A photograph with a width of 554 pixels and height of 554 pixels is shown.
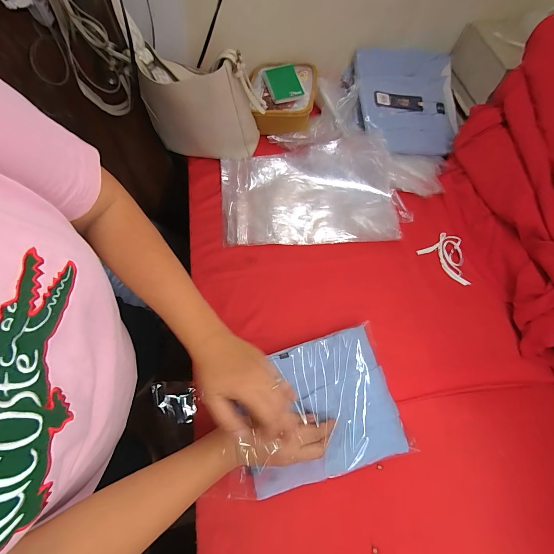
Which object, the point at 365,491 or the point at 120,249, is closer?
the point at 120,249

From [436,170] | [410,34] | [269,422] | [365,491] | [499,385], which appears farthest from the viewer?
[410,34]

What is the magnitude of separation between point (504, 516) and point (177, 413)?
21.56 inches

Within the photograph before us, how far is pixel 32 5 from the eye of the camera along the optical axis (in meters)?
0.469

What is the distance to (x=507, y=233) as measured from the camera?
586 millimetres

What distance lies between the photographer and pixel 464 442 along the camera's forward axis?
1.611 ft

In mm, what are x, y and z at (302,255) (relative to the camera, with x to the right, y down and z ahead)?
(55, -46, 603)

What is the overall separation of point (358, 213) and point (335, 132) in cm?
23.3

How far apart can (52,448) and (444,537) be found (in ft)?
1.827

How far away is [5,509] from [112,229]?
25.7cm

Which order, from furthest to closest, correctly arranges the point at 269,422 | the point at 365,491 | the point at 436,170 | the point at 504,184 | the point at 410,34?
the point at 410,34 → the point at 436,170 → the point at 504,184 → the point at 365,491 → the point at 269,422

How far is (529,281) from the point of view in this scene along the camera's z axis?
0.526 metres

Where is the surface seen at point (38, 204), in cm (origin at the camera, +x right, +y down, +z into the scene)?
(-20.9, -6.3, 24.7)

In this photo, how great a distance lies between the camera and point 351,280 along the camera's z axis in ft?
1.937

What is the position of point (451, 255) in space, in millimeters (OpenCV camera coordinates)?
(387, -48, 623)

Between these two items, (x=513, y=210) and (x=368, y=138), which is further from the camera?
(x=368, y=138)

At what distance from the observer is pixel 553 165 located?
0.492m

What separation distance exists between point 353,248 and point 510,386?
1.243 ft

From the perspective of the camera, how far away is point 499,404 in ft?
1.644

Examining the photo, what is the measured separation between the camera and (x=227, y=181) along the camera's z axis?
0.663m

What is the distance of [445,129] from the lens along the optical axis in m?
0.723

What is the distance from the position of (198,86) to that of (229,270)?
0.355 m

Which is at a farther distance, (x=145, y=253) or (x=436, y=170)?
(x=436, y=170)
